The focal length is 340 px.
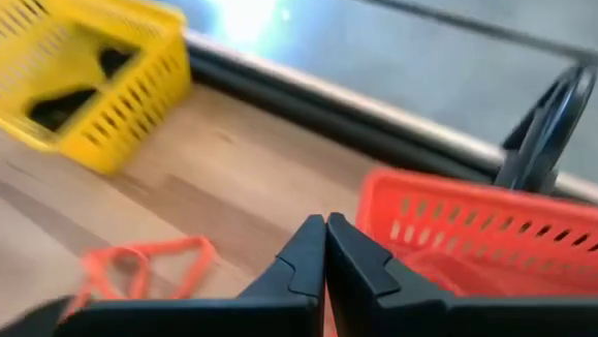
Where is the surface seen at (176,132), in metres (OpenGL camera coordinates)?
(-0.086, 0.025, -0.235)

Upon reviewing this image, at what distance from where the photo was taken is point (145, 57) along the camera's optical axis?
190mm

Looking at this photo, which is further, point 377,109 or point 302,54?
point 302,54

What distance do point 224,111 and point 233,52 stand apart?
0.046 metres

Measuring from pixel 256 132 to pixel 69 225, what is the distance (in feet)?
0.431

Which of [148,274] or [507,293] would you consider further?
[148,274]

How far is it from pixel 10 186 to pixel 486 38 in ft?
4.487

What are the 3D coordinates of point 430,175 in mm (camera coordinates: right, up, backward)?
(76, -4, -195)

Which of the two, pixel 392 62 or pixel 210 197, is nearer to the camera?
pixel 210 197

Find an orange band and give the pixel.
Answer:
[145, 264]

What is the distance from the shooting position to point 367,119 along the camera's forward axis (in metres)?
0.207

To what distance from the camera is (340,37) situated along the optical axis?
4.065ft

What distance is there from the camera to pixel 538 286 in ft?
0.534

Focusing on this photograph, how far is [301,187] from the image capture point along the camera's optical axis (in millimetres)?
207

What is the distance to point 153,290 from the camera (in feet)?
0.599

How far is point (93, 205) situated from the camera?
8.34 inches

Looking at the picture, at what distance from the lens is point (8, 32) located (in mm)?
245

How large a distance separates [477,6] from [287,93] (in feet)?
4.498
